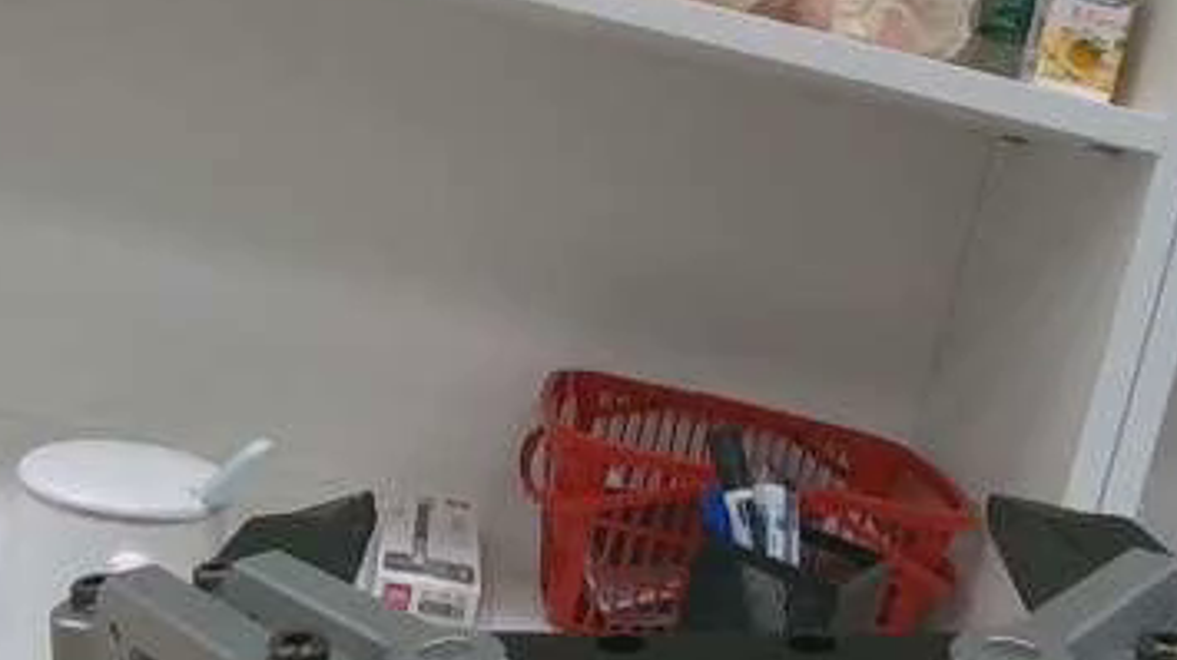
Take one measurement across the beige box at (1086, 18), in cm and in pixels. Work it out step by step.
Physical size ≈ 4.5 cm
Edge pixels: (1040, 7), (1129, 30)
Apparent size = √((1129 − 1040)² + (30 − 7)²) = 92 px
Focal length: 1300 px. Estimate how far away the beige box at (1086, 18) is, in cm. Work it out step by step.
Distance = focal length × physical size / apparent size = 1300 × 4.5 / 92 = 63.6 cm
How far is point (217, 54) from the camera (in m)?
0.798
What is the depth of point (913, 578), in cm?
68.3
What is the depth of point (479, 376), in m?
0.826
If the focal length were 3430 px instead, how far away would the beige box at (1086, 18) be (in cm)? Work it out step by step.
Distance = focal length × physical size / apparent size = 3430 × 4.5 / 92 = 167.8 cm
